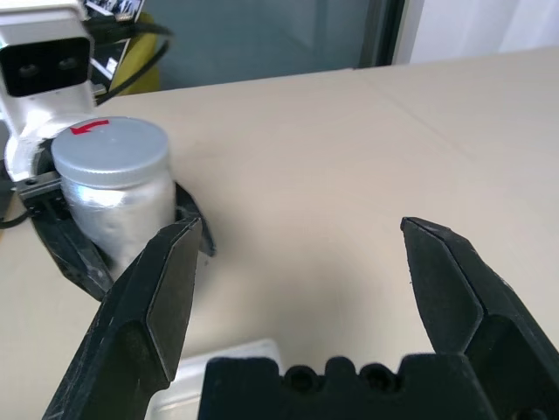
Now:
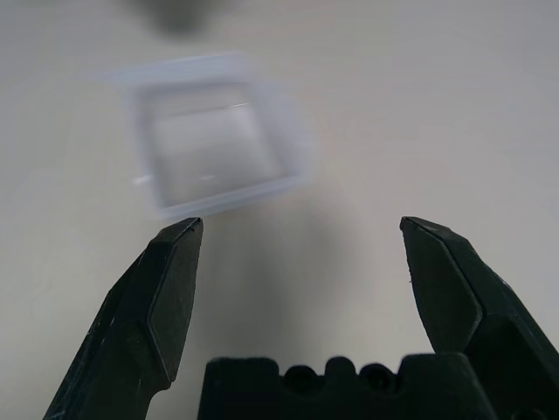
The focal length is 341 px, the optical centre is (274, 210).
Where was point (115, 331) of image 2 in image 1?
on the gripper
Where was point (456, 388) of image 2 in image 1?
on the gripper
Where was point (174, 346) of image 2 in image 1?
on the gripper
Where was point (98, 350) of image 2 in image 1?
on the gripper
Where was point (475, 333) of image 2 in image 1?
on the gripper
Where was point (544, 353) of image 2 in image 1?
on the gripper
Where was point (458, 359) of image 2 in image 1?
on the gripper
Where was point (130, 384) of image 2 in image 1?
on the gripper
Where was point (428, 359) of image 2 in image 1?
on the gripper
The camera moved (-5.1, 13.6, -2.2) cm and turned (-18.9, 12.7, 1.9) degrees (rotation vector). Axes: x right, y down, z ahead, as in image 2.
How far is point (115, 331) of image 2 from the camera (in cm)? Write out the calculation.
In image 1: it moves with the camera, so can't triangulate
Estimated depth ~ 6.8 cm
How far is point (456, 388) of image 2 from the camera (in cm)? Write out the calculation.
In image 1: it moves with the camera, so can't triangulate
Estimated depth ~ 5.8 cm
